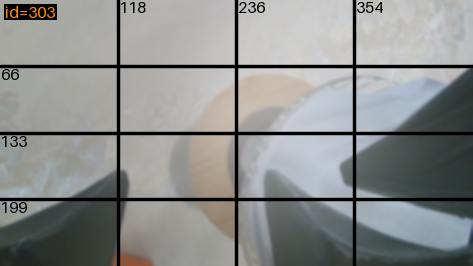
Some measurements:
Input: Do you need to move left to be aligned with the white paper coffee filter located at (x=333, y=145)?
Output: No
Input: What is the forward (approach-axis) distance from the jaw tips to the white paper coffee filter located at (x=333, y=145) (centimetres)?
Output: 2.2
